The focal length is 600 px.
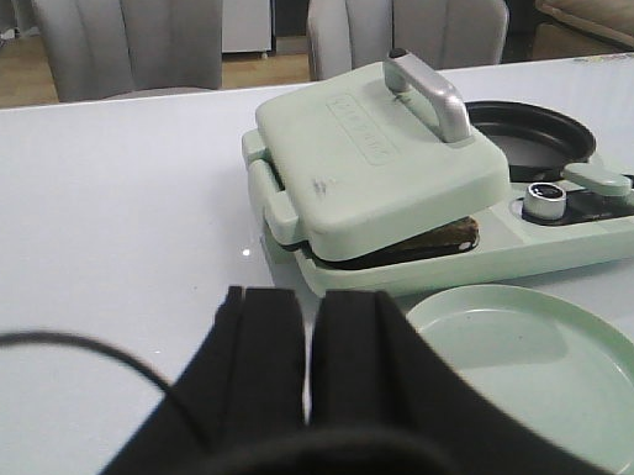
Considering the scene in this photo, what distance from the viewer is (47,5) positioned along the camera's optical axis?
143.3 cm

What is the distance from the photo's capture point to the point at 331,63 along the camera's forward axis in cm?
135.0

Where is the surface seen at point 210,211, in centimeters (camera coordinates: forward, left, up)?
(63.7, 11.2, 2.7)

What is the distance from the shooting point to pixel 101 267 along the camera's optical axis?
557 mm

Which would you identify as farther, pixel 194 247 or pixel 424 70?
pixel 194 247

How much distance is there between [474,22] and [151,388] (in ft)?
4.017

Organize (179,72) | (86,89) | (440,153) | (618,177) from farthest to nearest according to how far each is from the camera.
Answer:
(179,72), (86,89), (618,177), (440,153)

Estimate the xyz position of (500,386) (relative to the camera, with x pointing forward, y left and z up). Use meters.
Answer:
(0.439, -0.129, -0.104)

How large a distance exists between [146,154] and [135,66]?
3.519 feet

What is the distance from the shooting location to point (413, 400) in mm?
80

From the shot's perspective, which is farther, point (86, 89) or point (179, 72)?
point (179, 72)

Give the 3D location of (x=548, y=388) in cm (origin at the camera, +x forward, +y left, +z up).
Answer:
(43.9, -16.2, -10.5)

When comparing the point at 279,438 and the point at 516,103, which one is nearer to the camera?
the point at 279,438

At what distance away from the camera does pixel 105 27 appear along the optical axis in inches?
62.88

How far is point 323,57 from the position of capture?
132.4 centimetres

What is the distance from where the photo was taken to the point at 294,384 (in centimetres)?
8.8

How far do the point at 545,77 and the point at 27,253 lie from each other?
32.64 inches

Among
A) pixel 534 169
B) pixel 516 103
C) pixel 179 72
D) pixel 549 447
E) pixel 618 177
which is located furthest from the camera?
pixel 179 72

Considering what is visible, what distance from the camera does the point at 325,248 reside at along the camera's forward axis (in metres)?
0.449

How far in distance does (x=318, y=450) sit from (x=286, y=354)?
0.064 ft

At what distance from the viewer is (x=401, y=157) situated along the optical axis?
0.479 meters

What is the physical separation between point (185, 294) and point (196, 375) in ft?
1.475

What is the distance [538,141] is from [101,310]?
1.563 ft
